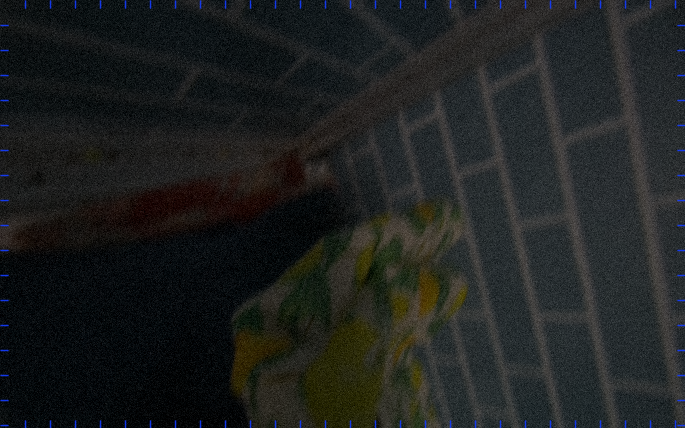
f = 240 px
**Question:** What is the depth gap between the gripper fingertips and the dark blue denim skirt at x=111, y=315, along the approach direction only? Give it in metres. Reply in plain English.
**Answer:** The along-axis distance from the fingertips to the dark blue denim skirt at x=111, y=315 works out to 0.015 m.

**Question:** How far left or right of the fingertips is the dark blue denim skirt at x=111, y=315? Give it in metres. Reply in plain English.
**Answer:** The sideways correction needed to align the end effector with the dark blue denim skirt at x=111, y=315 is 0.094 m to the left.

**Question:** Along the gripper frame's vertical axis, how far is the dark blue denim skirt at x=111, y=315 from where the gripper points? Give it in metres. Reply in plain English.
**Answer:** In the end effector frame, the vertical misalignment between the approach axis and the dark blue denim skirt at x=111, y=315 is 0.012 m up.

